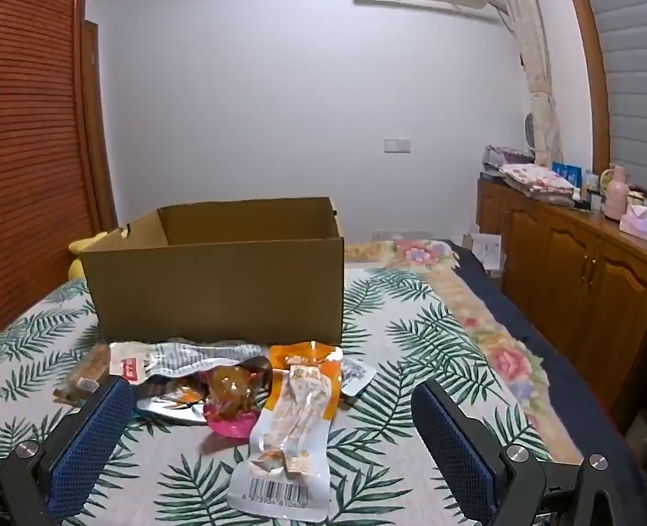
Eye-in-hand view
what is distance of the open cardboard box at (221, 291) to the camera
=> 0.342 m
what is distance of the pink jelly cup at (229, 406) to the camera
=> 0.242 m
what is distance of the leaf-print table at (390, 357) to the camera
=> 0.348 m
